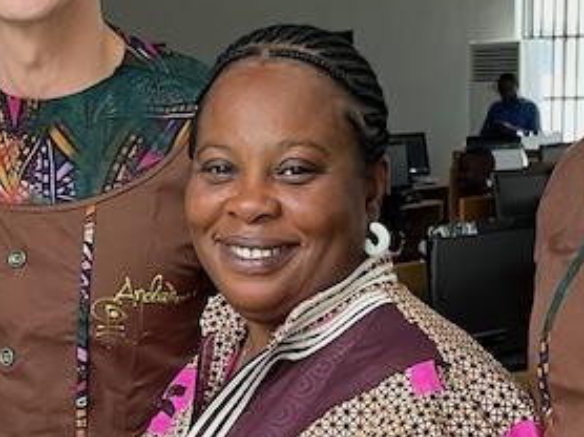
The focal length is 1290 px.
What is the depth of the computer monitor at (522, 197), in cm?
504.7
